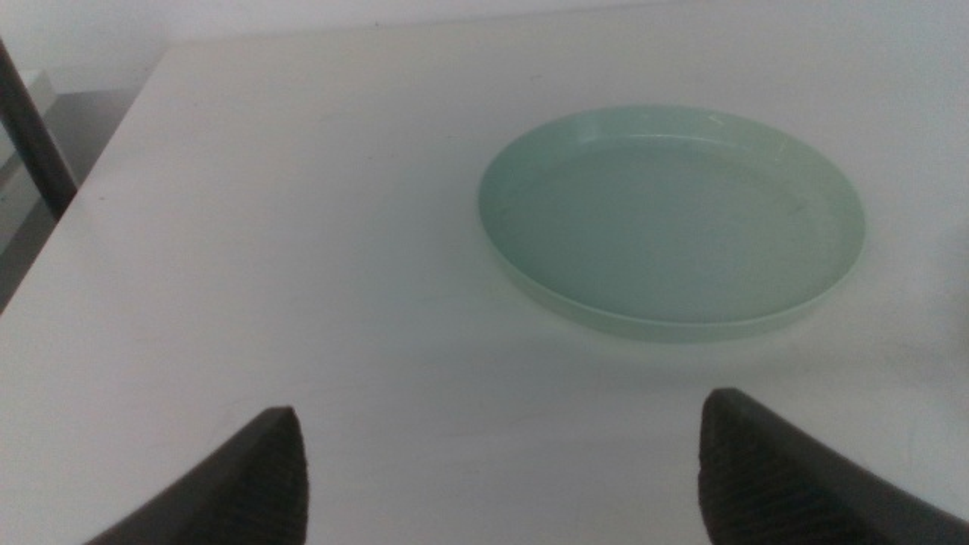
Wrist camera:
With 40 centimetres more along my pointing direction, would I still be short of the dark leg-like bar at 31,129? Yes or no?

No

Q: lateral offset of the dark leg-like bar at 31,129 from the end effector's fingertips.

Left by 25.6 centimetres

